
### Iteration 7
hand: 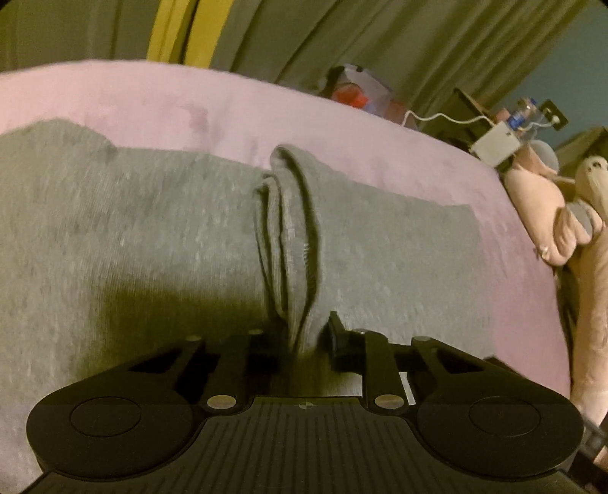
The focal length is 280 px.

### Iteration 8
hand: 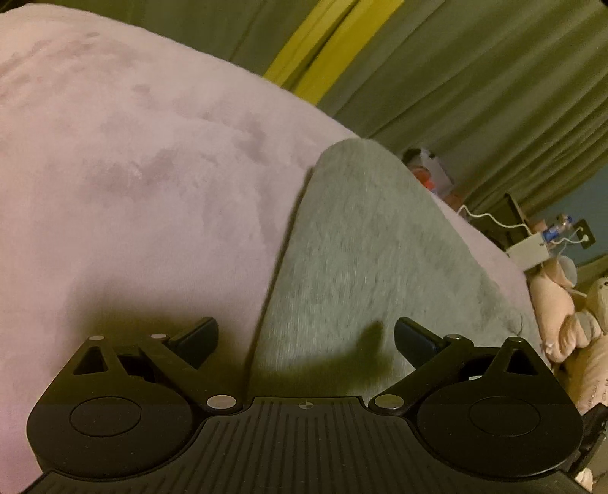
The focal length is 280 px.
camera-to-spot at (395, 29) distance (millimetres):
690
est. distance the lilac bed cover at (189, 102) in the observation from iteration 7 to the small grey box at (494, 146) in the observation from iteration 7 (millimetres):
1123
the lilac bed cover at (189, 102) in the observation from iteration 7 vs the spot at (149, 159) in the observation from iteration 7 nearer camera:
spot at (149, 159) in the observation from iteration 7
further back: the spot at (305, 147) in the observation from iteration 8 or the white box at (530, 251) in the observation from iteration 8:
white box at (530, 251) in the observation from iteration 8
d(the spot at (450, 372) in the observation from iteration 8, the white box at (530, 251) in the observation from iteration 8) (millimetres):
1298
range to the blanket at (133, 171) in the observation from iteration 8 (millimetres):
157
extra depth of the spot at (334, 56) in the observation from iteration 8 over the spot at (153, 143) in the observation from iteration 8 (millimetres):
626
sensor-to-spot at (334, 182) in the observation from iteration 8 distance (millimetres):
196
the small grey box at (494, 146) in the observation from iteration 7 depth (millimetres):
900
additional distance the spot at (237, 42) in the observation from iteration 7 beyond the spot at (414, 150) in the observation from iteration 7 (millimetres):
352
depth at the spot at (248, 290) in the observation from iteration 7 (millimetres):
141
